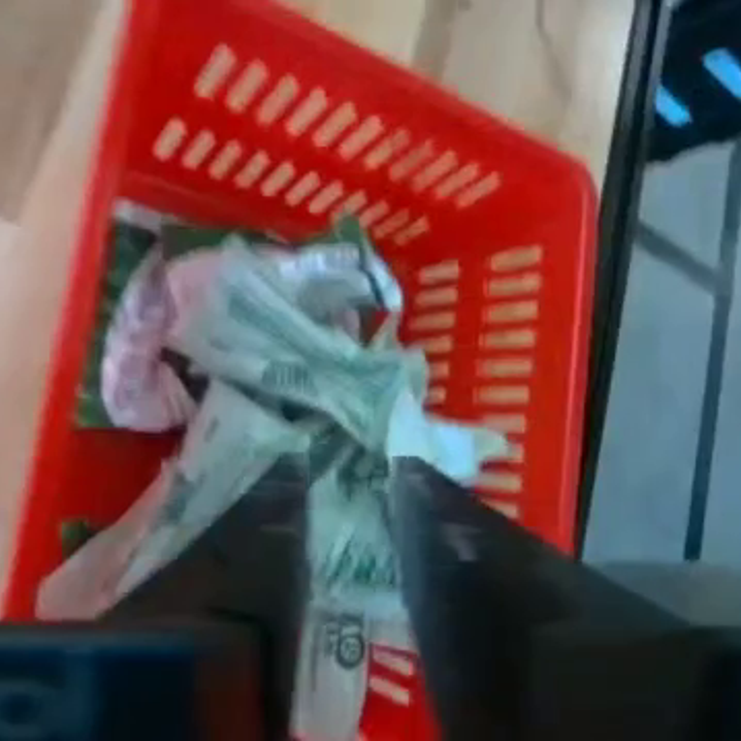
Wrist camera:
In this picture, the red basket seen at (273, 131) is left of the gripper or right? left
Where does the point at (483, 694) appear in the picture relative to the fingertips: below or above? below
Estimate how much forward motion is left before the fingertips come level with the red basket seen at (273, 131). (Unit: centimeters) 6
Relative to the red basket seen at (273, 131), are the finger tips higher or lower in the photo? lower
